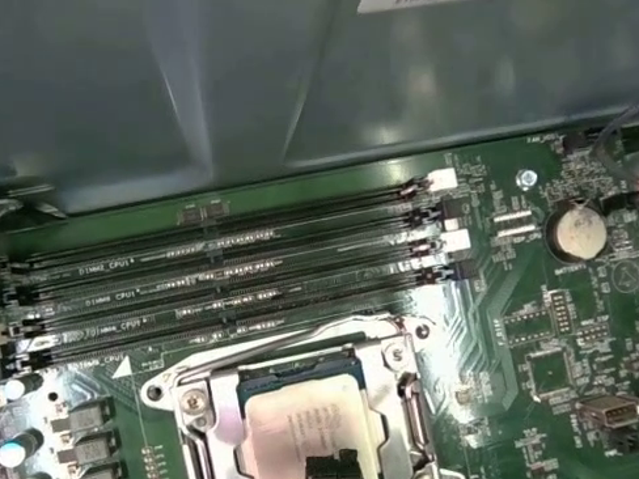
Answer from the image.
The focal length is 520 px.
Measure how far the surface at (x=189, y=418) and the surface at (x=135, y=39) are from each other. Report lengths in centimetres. approx. 12.3 centimetres
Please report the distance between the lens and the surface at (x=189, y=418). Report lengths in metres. approx. 0.164 metres
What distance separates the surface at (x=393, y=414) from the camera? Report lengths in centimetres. approx. 17.3 centimetres
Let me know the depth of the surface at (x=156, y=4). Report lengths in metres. approx. 0.073 metres
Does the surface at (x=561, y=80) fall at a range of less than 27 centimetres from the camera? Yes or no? yes
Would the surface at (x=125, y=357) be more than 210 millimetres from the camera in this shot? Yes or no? no
